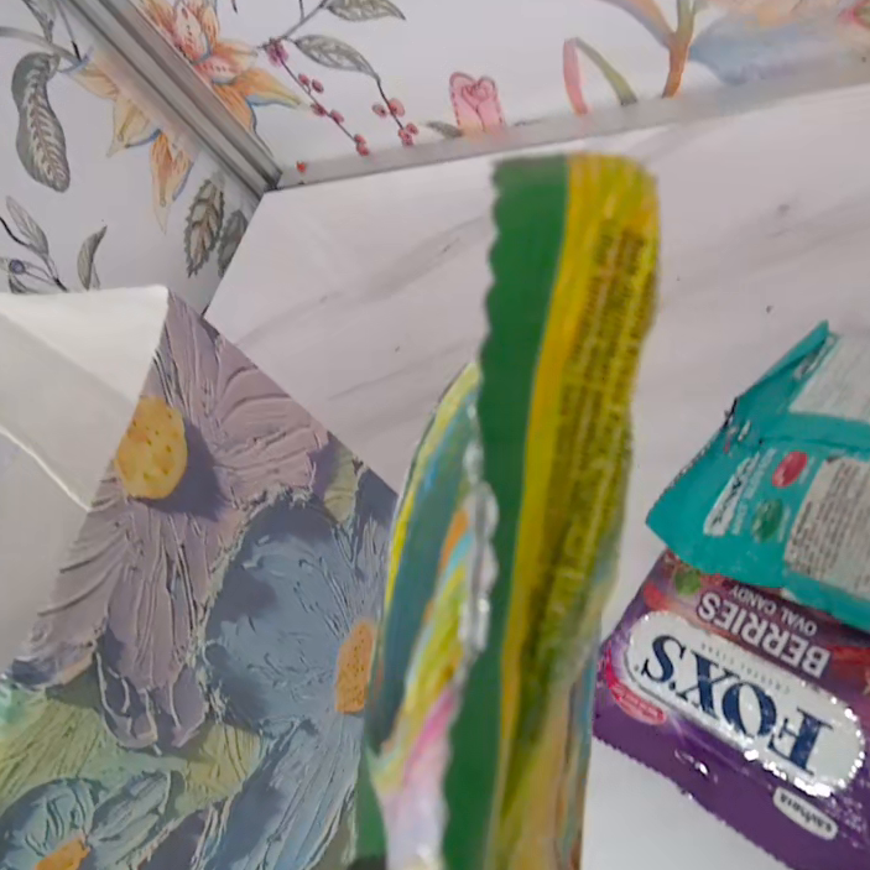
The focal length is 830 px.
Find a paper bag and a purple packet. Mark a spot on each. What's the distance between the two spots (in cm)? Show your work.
Paper bag: pixel (100, 855), depth ≈ 26.0 cm
Purple packet: pixel (785, 715), depth ≈ 32.5 cm
Gap in the image plane ≈ 24.4 cm
Depth gap = 32.5 - 26.0 = 6.5 cm
Straight-line distance = √(gap in the image plane² + depth gap²) = √(24.4² + 6.5²) = 25.3 cm
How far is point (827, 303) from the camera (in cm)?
42.8
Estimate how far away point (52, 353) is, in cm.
31.2
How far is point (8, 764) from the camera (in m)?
0.224
